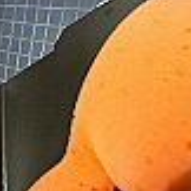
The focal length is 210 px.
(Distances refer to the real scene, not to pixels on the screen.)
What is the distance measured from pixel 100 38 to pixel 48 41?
43.9 cm

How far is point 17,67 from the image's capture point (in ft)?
2.317

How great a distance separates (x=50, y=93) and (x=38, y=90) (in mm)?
29

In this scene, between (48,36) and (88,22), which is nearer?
(88,22)

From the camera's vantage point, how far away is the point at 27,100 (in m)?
0.357

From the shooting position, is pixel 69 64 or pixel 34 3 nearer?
pixel 69 64

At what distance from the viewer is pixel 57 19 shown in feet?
2.045

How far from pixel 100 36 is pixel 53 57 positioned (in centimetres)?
12.2

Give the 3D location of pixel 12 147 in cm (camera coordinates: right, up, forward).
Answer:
(-14.3, -9.0, 35.8)

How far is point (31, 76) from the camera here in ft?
1.184

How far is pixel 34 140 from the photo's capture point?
331mm

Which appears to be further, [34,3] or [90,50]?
[34,3]

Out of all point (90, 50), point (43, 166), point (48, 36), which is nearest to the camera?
point (90, 50)

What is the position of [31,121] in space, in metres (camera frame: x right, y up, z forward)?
(-0.105, -0.043, 0.341)

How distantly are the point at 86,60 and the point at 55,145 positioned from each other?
136mm

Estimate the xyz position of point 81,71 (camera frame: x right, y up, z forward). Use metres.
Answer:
(-0.017, 0.029, 0.257)

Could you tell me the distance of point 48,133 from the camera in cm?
31.5

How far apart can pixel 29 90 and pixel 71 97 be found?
0.405 feet

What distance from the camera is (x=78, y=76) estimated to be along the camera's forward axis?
0.259 metres

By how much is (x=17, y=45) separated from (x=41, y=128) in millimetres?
471

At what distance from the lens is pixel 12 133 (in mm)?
364

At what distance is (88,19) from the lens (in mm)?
254

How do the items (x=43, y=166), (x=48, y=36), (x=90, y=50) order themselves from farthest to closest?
(x=48, y=36)
(x=43, y=166)
(x=90, y=50)
